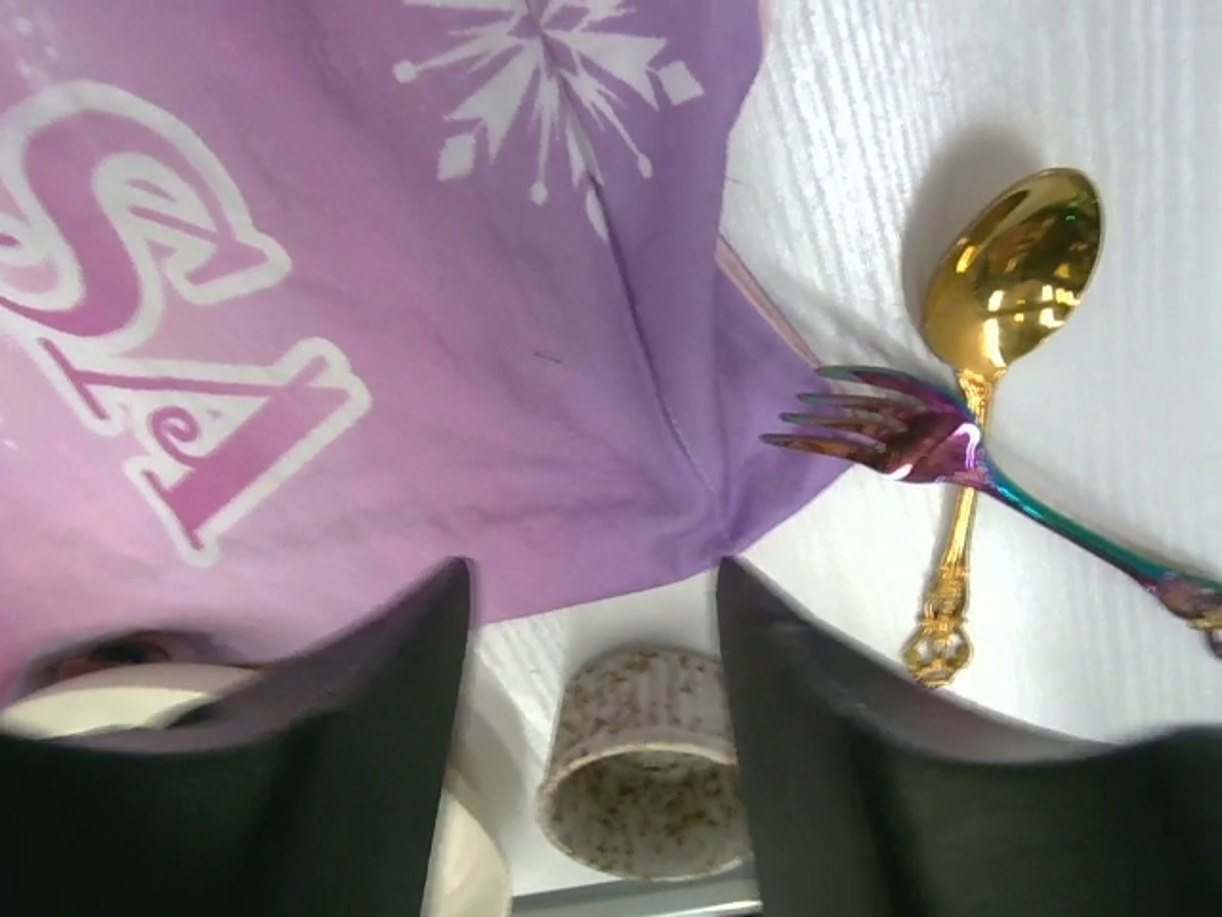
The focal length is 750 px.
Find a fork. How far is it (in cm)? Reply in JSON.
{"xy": [909, 430], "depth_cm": 18.9}
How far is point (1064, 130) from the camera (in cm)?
15.3
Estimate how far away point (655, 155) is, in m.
0.157
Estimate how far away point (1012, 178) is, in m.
0.158
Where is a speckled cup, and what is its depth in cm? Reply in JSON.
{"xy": [638, 793], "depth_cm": 25.6}
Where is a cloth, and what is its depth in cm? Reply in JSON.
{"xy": [367, 300], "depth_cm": 17.1}
